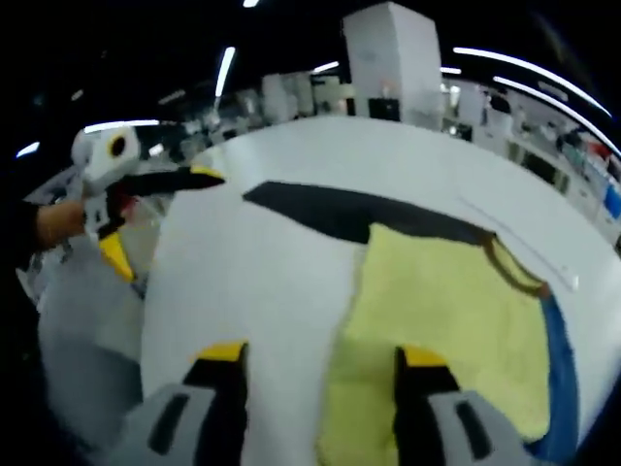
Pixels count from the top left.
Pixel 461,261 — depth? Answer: 20.6 cm.
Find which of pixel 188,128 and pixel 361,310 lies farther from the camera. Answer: Pixel 188,128.
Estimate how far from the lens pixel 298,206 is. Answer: 34.8 cm.
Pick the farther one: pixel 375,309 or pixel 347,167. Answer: Pixel 347,167.
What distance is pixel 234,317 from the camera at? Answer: 19.9 cm.
